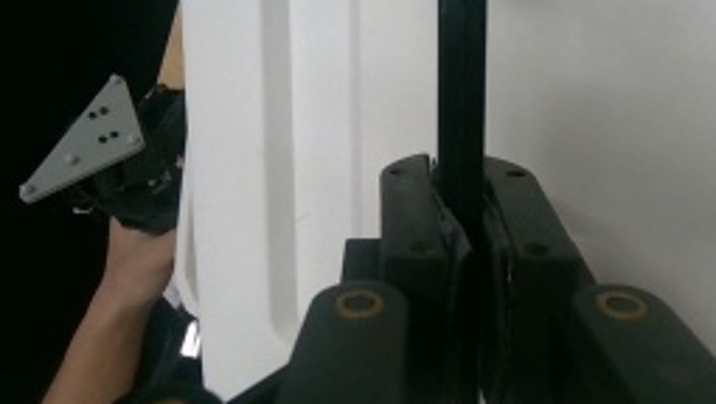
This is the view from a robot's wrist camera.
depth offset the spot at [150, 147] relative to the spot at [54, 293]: -77.2 centimetres.
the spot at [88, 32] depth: 102.4 centimetres.
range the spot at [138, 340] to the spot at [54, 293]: 76.4 centimetres.
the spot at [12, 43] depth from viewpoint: 97.6 centimetres.
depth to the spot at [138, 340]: 50.9 centimetres.
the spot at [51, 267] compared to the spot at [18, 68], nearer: The spot at [18, 68].
